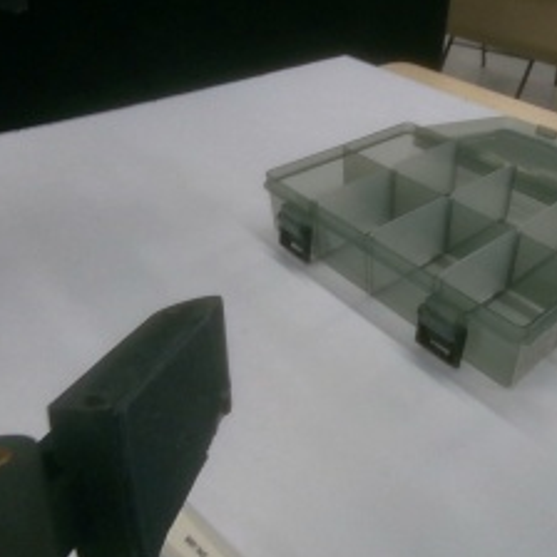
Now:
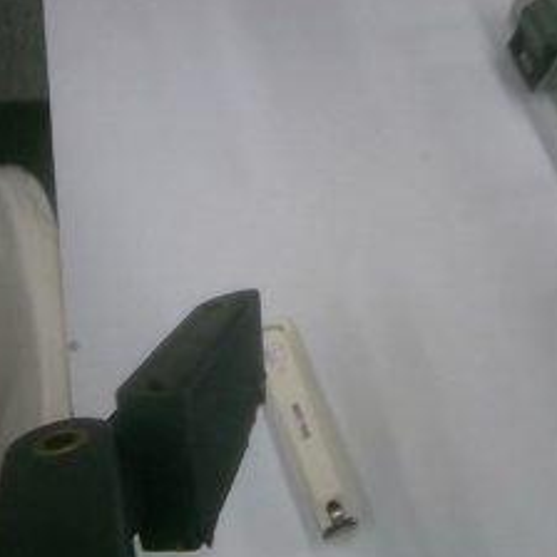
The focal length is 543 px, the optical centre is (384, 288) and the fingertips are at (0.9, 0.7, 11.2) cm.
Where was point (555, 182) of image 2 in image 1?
[349, 311]
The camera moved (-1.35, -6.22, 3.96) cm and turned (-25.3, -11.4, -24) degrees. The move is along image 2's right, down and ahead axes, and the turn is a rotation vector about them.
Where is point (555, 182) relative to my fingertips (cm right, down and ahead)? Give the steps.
Same point in image 1: (349, 311)
Lens distortion: small
With the camera's turn undone = (349, 311) rotated by (25.3, 11.4, 24) degrees = (505, 71)
Parallax in y = 71 - 182 = -111 px
Pixels from centre = 71 - 288 = -217 px
Depth = (focal length * move down - pixels from centre * move ahead) / parallax = (543 * (-6.22) - (-217) * 3.96) / (-111) = (-3377.46 - (-859.32)) / (-111) = -2518.14 / (-111) = 22.7 cm
Right of the camera = (x - centre x) * depth / focal length = (555 - 384) * 22.7 / 543 = 7.1 cm
Down from the camera = (y - centre y) * depth / focal length = (182 - 288) * 22.7 / 543 = -4.4 cm
From the fingertips = (right, down, depth) - fingertips = (7.1, -4.4, 22.7) - (0.9, 0.7, 11.2) = (6.2, -5.1, 11.5) cm
Would the fingertips close on that exact spot? no
